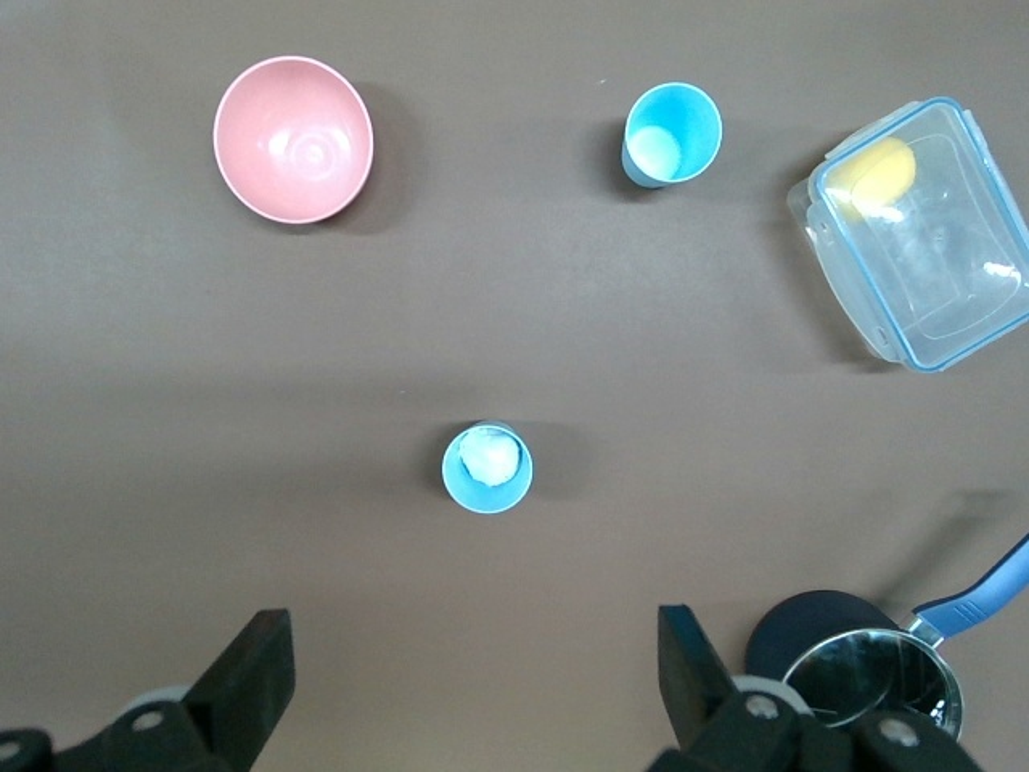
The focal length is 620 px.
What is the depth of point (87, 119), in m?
0.567
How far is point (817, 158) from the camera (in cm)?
57.0
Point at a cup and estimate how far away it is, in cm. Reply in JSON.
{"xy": [672, 124], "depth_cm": 54.5}
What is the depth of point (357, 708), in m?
0.647
